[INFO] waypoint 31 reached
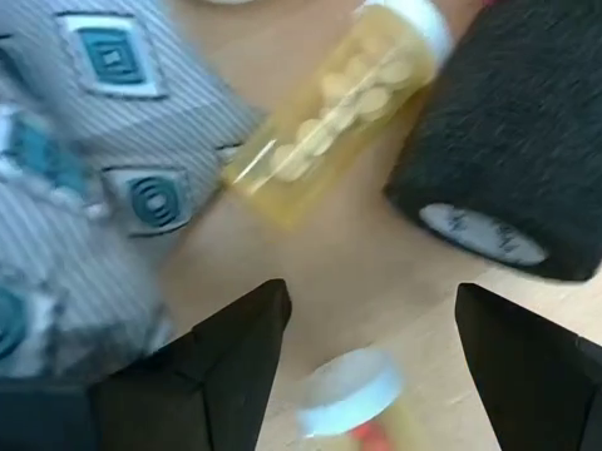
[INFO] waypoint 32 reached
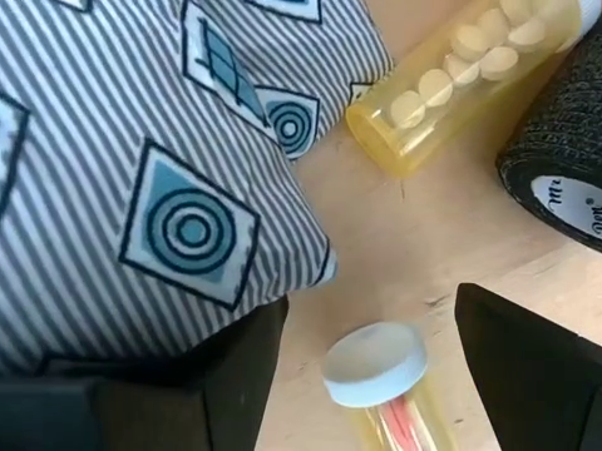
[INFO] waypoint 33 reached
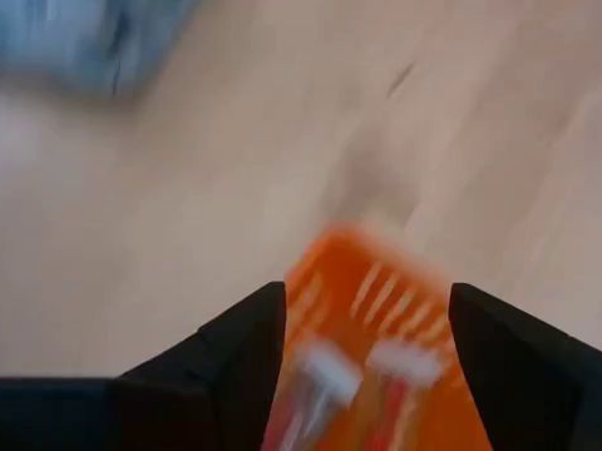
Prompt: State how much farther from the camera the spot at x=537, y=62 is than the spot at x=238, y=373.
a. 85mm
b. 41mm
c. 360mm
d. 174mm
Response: d. 174mm

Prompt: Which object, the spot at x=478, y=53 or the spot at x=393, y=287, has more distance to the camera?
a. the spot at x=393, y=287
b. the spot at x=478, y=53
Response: b. the spot at x=478, y=53

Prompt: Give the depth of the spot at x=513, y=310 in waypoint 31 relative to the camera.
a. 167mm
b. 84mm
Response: b. 84mm

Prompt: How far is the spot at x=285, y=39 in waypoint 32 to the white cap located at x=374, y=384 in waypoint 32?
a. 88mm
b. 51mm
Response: a. 88mm

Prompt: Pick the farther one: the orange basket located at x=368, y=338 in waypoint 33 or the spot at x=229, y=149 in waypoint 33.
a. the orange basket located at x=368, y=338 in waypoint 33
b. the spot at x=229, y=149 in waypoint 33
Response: b. the spot at x=229, y=149 in waypoint 33

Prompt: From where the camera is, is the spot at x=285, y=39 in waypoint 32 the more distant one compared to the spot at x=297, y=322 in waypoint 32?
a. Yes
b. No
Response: b. No

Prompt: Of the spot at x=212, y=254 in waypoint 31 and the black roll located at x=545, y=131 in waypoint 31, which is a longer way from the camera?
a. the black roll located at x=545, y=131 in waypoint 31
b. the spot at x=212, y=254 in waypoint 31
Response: b. the spot at x=212, y=254 in waypoint 31

